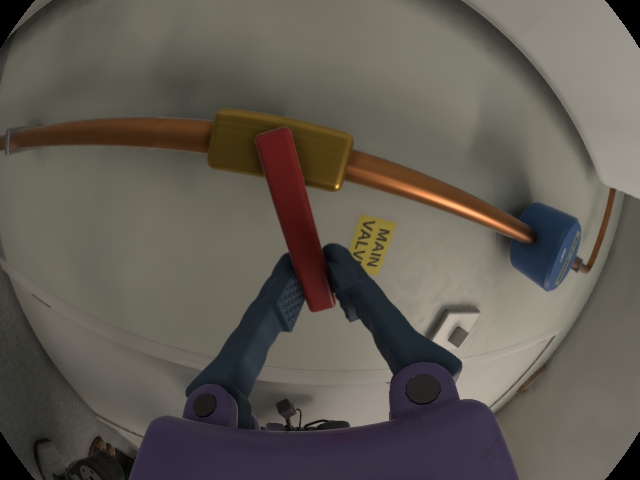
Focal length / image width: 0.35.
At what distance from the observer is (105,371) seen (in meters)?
0.29

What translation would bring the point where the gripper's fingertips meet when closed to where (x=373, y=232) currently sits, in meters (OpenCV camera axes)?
(0.054, -0.024, 0.077)

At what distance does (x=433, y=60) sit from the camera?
0.492 ft

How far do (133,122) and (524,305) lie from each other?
649 mm

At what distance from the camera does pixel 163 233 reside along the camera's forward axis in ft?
0.60

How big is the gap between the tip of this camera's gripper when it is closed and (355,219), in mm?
86

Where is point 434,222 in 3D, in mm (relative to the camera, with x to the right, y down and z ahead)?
(122, -19, 217)

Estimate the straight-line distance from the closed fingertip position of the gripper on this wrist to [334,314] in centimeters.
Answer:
13.2

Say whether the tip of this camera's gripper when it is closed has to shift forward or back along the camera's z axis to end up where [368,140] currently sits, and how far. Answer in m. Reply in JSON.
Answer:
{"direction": "forward", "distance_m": 0.043}

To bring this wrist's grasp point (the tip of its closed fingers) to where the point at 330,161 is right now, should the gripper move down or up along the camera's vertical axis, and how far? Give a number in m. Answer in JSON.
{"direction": "up", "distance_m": 0.059}

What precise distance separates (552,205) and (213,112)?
508mm

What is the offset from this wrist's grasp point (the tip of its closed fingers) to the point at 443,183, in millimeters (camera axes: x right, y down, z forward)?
(92, -58, 8)

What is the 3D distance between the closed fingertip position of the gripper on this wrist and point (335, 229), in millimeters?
78

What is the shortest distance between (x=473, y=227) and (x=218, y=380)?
28.3cm

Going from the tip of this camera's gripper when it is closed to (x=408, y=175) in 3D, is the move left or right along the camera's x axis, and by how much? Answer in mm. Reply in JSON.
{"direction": "right", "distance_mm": 60}

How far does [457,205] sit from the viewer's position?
0.478 ft

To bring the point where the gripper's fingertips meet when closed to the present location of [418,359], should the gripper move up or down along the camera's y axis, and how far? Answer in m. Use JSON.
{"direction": "down", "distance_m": 0.018}

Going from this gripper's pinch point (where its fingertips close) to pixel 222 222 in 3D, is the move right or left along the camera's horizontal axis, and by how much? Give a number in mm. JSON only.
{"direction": "left", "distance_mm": 86}

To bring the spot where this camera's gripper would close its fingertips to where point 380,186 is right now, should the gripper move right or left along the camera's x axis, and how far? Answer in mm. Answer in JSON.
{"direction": "right", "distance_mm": 41}

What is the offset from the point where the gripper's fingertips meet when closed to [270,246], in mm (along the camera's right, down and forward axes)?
(-43, -11, 70)
